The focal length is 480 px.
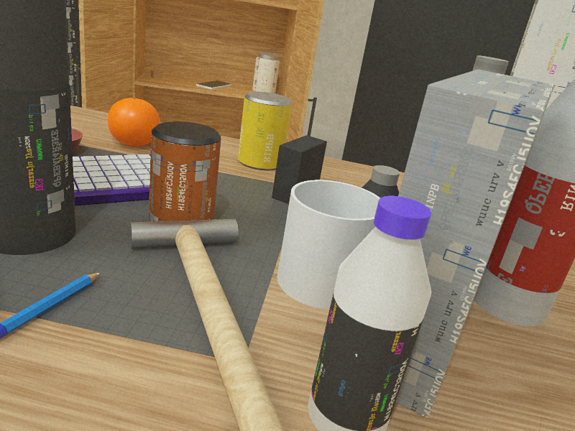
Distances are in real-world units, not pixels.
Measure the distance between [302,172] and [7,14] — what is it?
1.232 ft

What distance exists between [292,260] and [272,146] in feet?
1.101

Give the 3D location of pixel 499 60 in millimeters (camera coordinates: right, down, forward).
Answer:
(204, -148, 457)

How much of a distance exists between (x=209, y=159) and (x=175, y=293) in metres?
0.150

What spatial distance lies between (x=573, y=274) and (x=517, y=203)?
219 millimetres

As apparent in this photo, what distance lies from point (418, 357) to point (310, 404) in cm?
8.1

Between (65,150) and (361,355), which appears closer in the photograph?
(361,355)

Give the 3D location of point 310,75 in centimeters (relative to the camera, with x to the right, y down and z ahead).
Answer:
(7.1, -42.7, 145.8)

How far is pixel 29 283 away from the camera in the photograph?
0.413 meters

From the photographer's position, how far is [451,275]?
0.984 feet

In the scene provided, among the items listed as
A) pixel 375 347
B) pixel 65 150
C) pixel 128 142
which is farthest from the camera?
pixel 128 142

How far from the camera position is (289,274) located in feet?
1.474

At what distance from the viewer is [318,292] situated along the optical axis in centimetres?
43.7

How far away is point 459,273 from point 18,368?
30.2 cm

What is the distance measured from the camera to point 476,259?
0.289 m

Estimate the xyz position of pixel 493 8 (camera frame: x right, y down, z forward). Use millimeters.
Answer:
(828, -831, 1916)

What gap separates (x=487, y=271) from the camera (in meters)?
0.478

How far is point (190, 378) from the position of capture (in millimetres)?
343

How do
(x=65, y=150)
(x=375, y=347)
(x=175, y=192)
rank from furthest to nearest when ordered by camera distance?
(x=175, y=192), (x=65, y=150), (x=375, y=347)

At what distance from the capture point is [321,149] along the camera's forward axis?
0.672m

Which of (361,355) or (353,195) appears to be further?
(353,195)

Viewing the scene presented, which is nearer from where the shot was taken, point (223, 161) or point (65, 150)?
point (65, 150)

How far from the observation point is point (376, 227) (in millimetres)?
275
